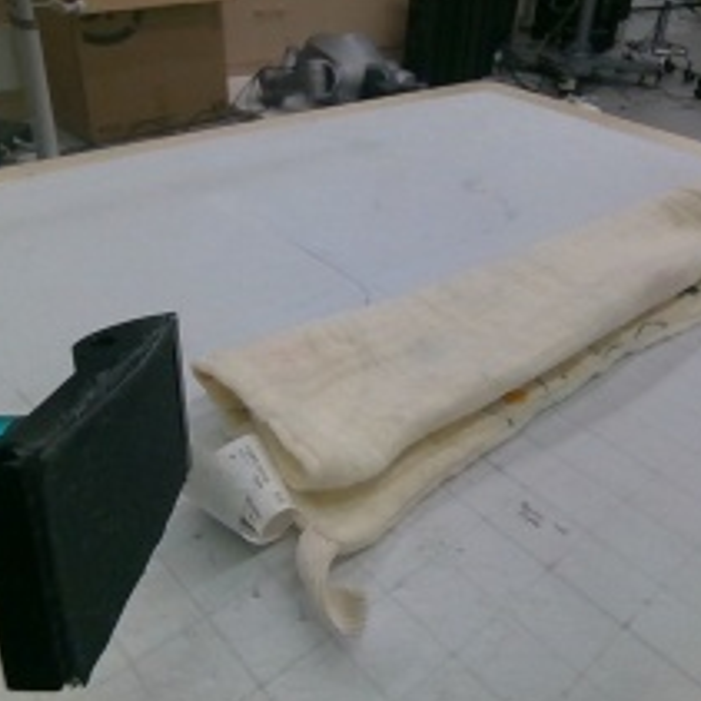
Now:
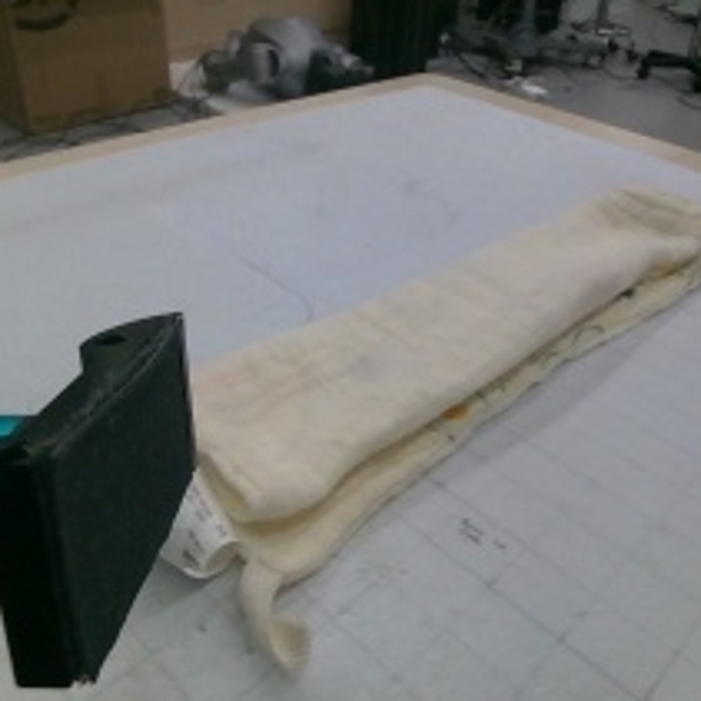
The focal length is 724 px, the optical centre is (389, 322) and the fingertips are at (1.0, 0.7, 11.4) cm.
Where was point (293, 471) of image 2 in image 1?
[351, 444]
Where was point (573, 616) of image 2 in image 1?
[637, 604]
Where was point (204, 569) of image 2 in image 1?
[261, 535]
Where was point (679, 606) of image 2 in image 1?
out of view
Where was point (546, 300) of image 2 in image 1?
[609, 290]
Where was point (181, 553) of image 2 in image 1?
[237, 518]
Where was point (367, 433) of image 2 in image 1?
[426, 410]
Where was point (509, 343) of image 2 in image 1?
[572, 330]
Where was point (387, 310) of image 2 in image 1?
[446, 296]
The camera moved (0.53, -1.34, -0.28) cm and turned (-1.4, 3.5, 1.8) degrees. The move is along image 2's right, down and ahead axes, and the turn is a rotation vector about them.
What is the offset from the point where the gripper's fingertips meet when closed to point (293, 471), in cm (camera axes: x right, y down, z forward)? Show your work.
Match in image 1: (351, 444)
Lens distortion: small
With the camera's turn undone = (351, 444) rotated by (1.4, -3.5, -1.8) degrees = (310, 428)
Disparity in y = 428 - 471 = -43 px
Pixels from centre = 428 - 322 = 106 px
Depth = (focal length × move down - pixels from centre × move ahead) / disparity = (724 × (-1.34) - 106 × (-0.28)) / (-43) = (-970.16 - (-29.68)) / (-43) = -940.48 / (-43) = 21.9 cm
Right of the camera = (x - centre x) × depth / focal length = (293 - 389) × 21.9 / 724 = -2.9 cm
Down from the camera = (y - centre y) × depth / focal length = (471 - 322) × 21.9 / 724 = 4.5 cm
From the fingertips = (right, down, depth) - fingertips = (-2.9, 4.5, 21.9) - (1.0, 0.7, 11.4) = (-3.9, 3.8, 10.5) cm
Between the fingers? no
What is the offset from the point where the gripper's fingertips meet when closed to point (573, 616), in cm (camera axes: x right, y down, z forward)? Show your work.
Match in image 1: (637, 604)
Lens distortion: small
With the camera's turn undone = (637, 604) rotated by (1.4, -3.5, -1.8) degrees = (595, 572)
Disparity in y = 572 - 616 = -44 px
Pixels from centre = 572 - 322 = 250 px
Depth = (focal length × move down - pixels from centre × move ahead) / disparity = (724 × (-1.34) - 250 × (-0.28)) / (-44) = (-970.16 - (-70)) / (-44) = -900.16 / (-44) = 20.5 cm
Right of the camera = (x - centre x) × depth / focal length = (573 - 389) × 20.5 / 724 = 5.2 cm
Down from the camera = (y - centre y) × depth / focal length = (616 - 322) × 20.5 / 724 = 8.3 cm
From the fingertips = (right, down, depth) - fingertips = (5.2, 8.3, 20.5) - (1.0, 0.7, 11.4) = (4.2, 7.6, 9.1) cm
Between the fingers? no
